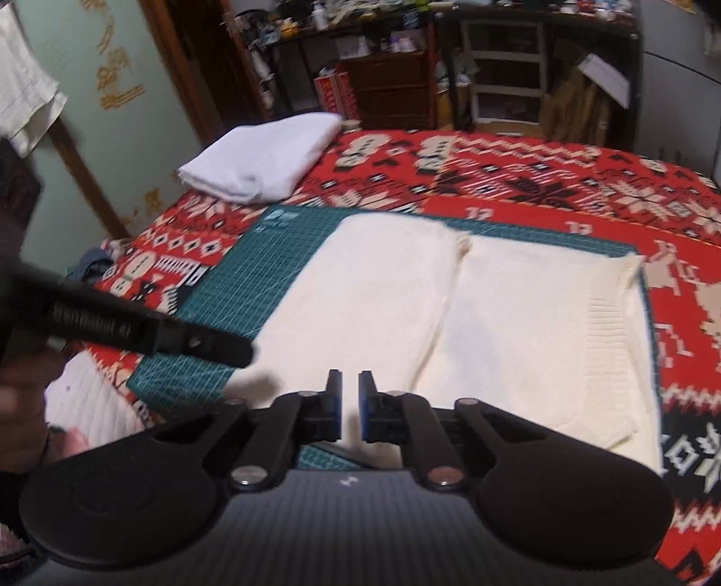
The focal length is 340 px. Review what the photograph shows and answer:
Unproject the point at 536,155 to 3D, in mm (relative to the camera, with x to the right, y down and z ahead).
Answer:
(276, -206, 399)

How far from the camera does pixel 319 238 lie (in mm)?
365

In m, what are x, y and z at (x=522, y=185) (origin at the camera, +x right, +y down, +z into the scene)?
(0.214, -0.137, 0.354)

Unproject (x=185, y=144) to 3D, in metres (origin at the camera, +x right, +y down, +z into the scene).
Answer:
(-0.901, -0.845, 1.566)

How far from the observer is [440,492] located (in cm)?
5.1

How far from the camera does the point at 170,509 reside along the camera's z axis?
41 millimetres

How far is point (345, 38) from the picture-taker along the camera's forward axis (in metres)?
1.512

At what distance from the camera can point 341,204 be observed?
16.07 inches

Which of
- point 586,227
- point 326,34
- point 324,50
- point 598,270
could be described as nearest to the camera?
point 598,270

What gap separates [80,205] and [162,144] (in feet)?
1.832

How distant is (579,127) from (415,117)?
893mm

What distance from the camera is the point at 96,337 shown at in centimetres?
9.8

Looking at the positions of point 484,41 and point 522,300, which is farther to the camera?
point 484,41

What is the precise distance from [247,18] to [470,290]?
249.3 cm

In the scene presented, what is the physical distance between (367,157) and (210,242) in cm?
26.9

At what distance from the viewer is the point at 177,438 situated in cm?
6.7

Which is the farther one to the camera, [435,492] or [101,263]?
[101,263]

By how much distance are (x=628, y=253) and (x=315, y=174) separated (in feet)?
1.418

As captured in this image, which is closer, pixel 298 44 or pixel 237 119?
pixel 298 44

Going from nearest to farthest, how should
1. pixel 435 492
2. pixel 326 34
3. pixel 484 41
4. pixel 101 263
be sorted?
1. pixel 435 492
2. pixel 101 263
3. pixel 484 41
4. pixel 326 34

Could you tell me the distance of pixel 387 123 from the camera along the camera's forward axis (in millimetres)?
1759

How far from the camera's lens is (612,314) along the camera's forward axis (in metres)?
0.190

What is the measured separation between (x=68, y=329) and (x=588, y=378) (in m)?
0.272
